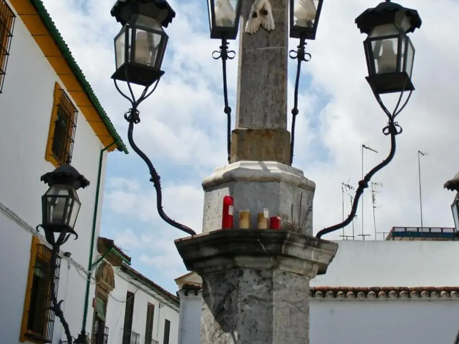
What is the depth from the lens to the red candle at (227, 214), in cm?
332.8
